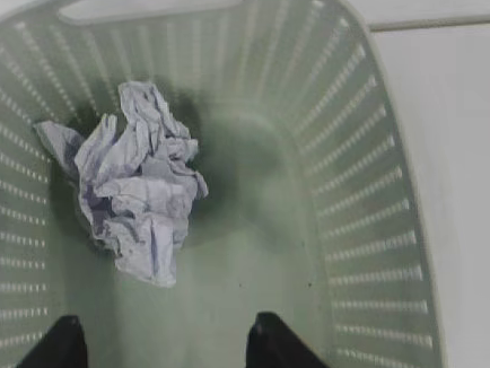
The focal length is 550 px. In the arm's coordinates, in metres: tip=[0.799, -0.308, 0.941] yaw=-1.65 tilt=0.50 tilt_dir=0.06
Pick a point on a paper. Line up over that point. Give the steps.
Paper: at (134, 196)
Going straight down, the gripper lands at: (181, 289)
Gap right in the picture ≈ -0.016 m
Gap up in the picture ≈ 0.039 m
Picture right, in the arm's axes = (cos(yaw), sin(yaw)) = (cos(-1.65), sin(-1.65)) = (-0.079, -0.997)
Picture up, in the arm's axes = (-sin(yaw), cos(yaw)) = (0.997, -0.079)
Move = gap right × picture right + gap up × picture up = -0.016 × (-0.079, -0.997) + 0.039 × (0.997, -0.079) = (0.040, 0.013) m
New position = tip + move = (0.799, -0.308) + (0.040, 0.013) = (0.839, -0.295) m
Length of the move = √(0.040² + 0.013²) = 0.042 m
Already lined up (within 0.02 m)? 0.042 ≥ 0.02, so no
